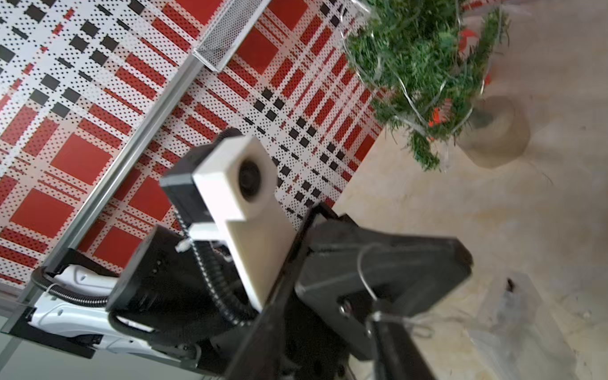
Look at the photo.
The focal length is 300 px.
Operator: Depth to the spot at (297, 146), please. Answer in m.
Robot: Its depth is about 0.724 m.
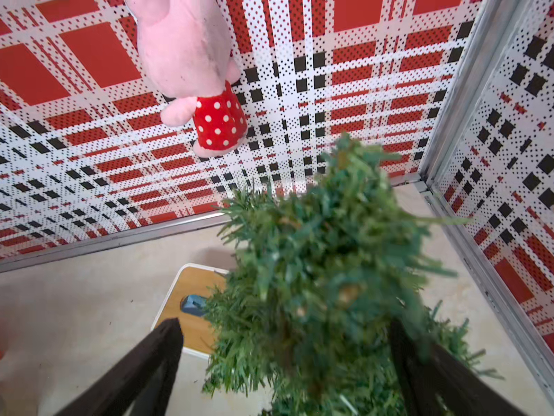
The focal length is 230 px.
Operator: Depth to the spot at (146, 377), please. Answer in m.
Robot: Its depth is about 0.076 m.
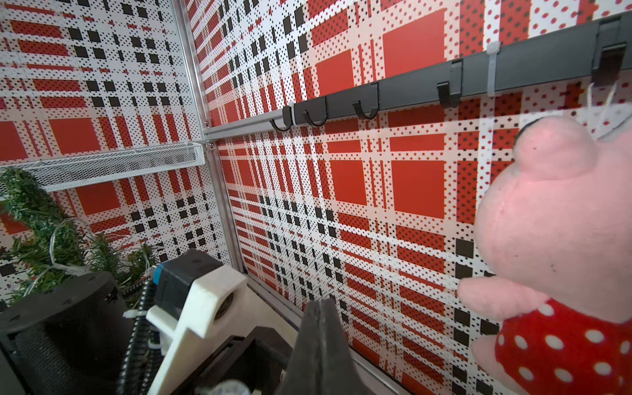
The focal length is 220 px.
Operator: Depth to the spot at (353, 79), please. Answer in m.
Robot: Its depth is about 0.309 m.
